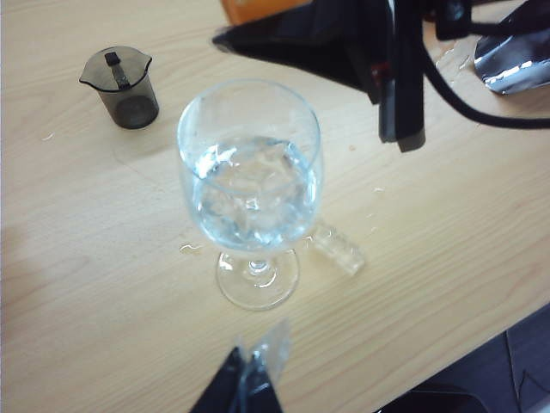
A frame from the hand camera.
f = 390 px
In this image, the depth of the point at column 337, row 335 is roughly 0.33 meters.
The 3D distance between the point at column 217, row 258 and the point at column 477, row 126 comes to 0.32 meters.
The point at column 84, row 55 appears at a camera distance of 0.46 meters.
Looking at the point at column 269, row 336 and the point at column 477, row 126, the camera sits closer to the point at column 269, row 336.
Seen from the camera, the point at column 135, row 312 lies at a depth of 0.33 meters.
